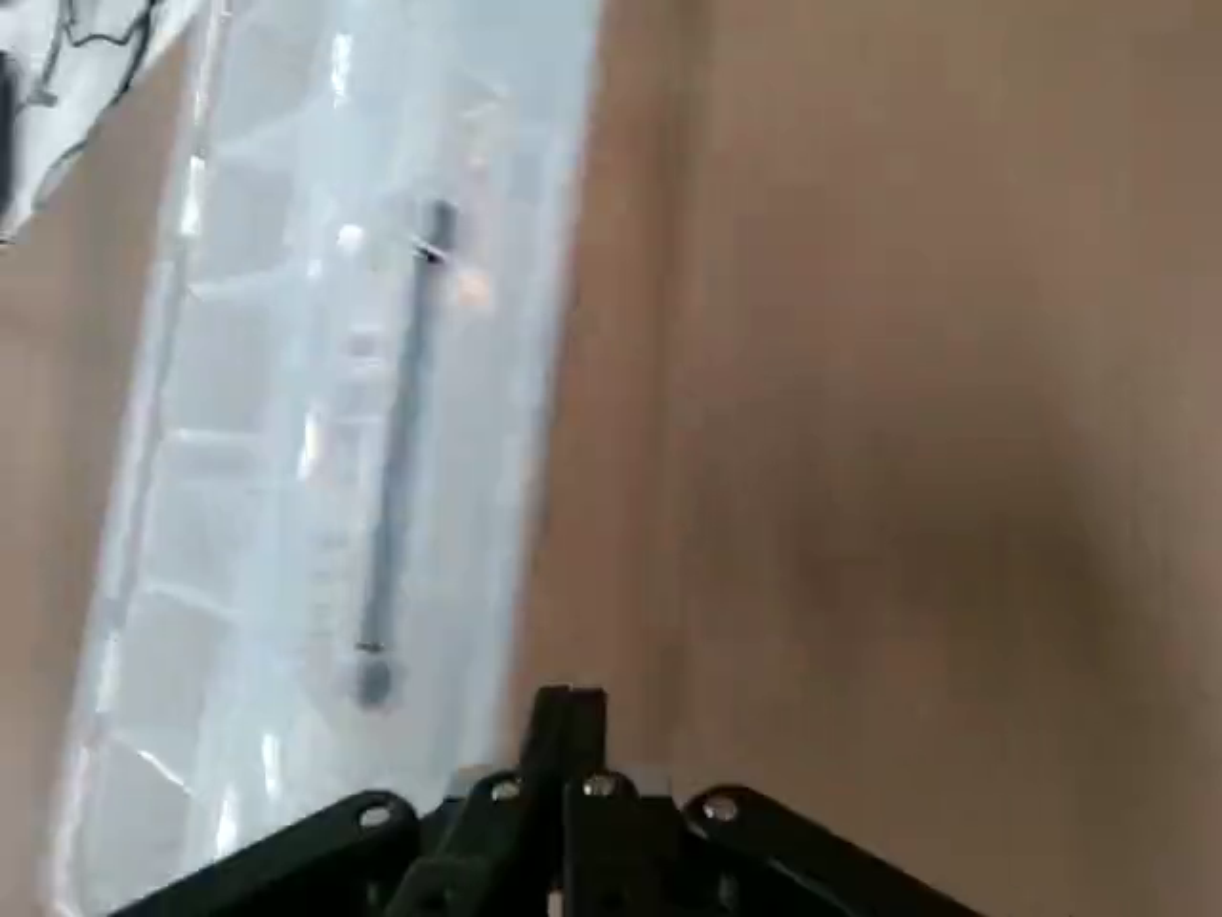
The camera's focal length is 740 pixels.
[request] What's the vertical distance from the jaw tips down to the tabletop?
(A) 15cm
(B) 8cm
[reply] B
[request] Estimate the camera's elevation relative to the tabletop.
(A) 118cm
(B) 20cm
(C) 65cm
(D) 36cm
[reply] B
